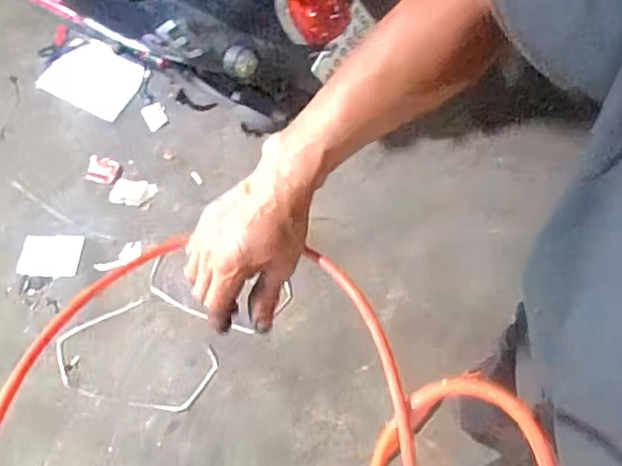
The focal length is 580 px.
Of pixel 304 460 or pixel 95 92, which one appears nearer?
pixel 304 460

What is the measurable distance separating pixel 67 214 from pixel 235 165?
19.04 inches

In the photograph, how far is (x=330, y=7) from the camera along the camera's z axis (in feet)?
3.812

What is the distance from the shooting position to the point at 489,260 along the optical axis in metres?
1.444

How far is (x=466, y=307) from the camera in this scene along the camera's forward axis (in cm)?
145.2

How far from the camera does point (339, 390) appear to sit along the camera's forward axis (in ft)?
4.408

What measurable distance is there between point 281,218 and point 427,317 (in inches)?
41.44

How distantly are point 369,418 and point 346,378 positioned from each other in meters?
0.101

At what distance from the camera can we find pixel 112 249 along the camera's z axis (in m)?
1.562

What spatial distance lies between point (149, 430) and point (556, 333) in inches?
46.39

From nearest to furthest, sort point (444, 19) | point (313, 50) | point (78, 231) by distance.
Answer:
point (444, 19), point (313, 50), point (78, 231)

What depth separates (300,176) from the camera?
0.451 meters

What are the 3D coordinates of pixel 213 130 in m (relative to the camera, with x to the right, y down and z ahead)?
(-0.289, -0.303, 1.723)

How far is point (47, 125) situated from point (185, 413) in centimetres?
92.4

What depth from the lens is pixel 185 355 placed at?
1.470 metres

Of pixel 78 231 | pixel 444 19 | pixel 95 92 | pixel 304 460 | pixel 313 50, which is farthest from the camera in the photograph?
pixel 95 92

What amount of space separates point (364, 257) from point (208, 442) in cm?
57.2

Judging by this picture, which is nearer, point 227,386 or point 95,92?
point 227,386

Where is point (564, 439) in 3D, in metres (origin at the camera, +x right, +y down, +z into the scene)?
(0.165, 0.134, 0.379)

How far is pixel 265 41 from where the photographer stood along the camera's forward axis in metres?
1.246

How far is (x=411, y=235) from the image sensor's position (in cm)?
139.0

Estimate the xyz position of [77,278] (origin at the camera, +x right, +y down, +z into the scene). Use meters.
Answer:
(-0.615, 0.119, 1.536)

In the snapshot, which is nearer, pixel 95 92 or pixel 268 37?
pixel 268 37
